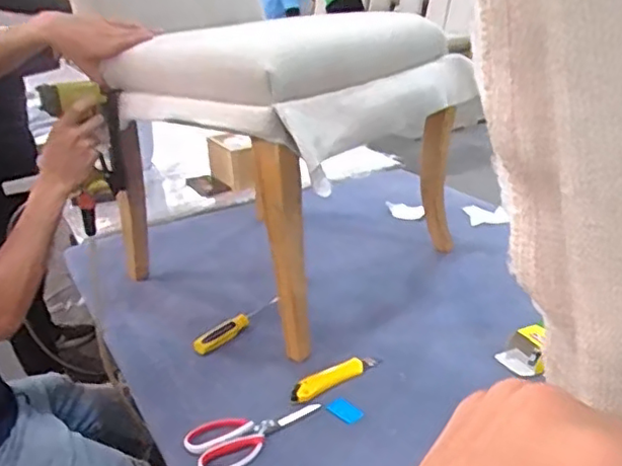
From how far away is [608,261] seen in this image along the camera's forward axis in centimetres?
20.4

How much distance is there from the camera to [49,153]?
40.27 inches

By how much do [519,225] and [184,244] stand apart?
1.336m

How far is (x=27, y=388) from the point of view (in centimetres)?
120.8

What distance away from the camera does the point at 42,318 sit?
2548 mm

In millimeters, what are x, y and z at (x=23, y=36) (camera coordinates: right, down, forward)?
(-467, -317, 1082)

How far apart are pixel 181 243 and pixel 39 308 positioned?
1.205 meters

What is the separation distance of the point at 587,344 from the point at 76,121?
3.180 feet

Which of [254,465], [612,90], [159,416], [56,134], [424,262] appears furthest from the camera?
[424,262]

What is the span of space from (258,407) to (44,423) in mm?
398

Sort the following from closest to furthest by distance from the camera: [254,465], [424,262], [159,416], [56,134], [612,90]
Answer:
[612,90]
[254,465]
[159,416]
[56,134]
[424,262]

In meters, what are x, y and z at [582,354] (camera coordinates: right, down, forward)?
(0.098, 0.043, 0.224)

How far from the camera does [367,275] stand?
127.3cm

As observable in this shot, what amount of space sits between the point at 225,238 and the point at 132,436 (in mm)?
507

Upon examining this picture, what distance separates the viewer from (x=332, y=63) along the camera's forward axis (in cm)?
98.0

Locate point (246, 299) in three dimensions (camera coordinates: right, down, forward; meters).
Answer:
(-0.127, 0.133, 1.269)

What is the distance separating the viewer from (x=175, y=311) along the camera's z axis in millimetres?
1263

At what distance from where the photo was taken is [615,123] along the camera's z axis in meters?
0.190

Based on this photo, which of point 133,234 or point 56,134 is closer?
point 56,134

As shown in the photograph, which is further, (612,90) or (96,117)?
(96,117)

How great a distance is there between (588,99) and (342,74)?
2.743 ft

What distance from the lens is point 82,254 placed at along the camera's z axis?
1.463 m

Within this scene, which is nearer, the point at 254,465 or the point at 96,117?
the point at 254,465
